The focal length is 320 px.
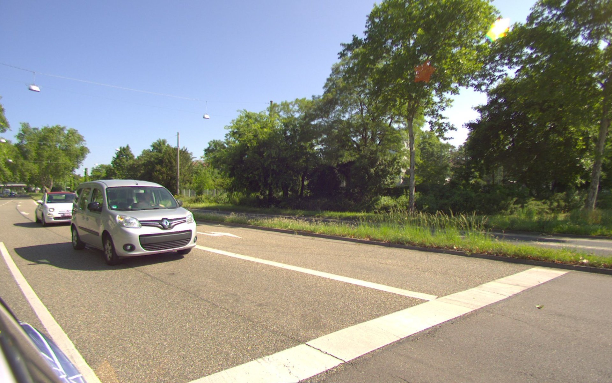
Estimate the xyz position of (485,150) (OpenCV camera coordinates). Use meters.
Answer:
(14.08, -2.98, 24.32)

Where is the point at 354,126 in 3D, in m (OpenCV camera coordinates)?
(3.78, -4.35, 22.39)

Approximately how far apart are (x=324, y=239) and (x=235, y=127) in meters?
18.2

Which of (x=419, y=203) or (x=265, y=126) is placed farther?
(x=265, y=126)

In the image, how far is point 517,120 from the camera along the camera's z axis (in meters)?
22.4

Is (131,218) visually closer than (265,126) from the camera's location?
Yes

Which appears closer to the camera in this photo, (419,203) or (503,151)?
(419,203)

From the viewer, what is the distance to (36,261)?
7.03 m

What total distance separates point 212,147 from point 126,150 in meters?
26.2

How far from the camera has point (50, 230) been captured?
12.8 m

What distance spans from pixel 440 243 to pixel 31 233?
14.0 metres

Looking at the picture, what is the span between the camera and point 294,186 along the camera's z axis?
27754 mm

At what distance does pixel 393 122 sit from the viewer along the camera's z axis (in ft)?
95.8

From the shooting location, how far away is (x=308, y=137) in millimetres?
22722

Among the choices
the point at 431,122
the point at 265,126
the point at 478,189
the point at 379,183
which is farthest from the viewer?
the point at 265,126

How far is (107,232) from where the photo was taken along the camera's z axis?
654 cm

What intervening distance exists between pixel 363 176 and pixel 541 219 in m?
10.9

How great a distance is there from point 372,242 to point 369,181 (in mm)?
14831

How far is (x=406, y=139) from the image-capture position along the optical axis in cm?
2416

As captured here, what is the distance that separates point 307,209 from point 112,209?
19194 mm

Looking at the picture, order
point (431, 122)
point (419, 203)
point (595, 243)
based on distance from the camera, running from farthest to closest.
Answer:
point (419, 203)
point (431, 122)
point (595, 243)

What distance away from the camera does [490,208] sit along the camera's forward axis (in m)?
20.1

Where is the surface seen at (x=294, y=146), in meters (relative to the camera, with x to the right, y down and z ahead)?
(-0.52, -3.32, 25.09)
